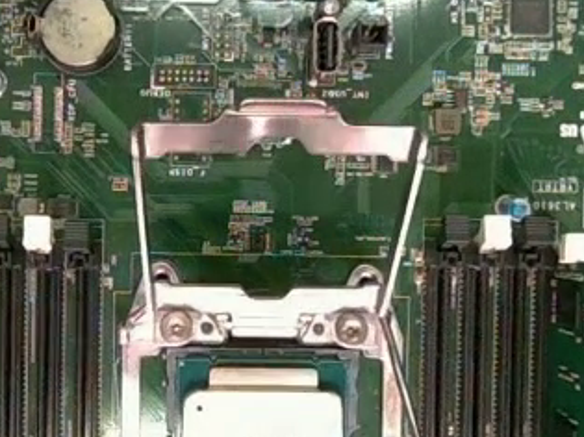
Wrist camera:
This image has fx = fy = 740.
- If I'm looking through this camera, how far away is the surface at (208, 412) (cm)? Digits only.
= 19.2
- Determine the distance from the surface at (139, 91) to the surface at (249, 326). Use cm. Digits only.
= 7.1
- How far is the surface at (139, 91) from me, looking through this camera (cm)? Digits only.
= 20.0
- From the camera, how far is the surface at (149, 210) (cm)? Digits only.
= 19.9
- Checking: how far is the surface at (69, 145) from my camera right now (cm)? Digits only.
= 19.8
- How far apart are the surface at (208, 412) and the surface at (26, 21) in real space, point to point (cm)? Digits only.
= 11.4
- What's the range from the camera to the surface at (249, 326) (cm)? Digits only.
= 19.6
